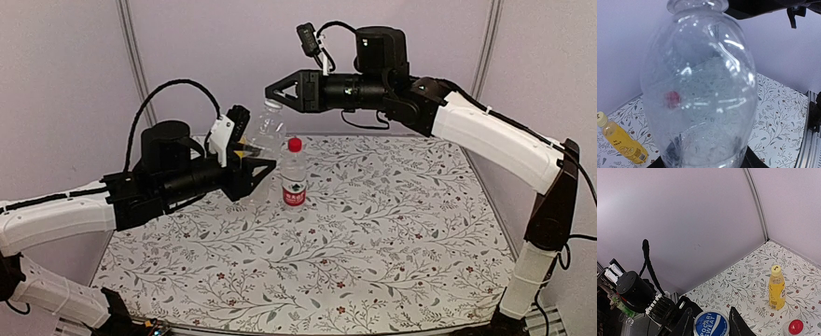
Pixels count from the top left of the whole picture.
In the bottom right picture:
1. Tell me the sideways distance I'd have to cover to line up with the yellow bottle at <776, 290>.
Right 21.0 cm
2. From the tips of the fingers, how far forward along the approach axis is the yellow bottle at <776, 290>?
Around 17.4 cm
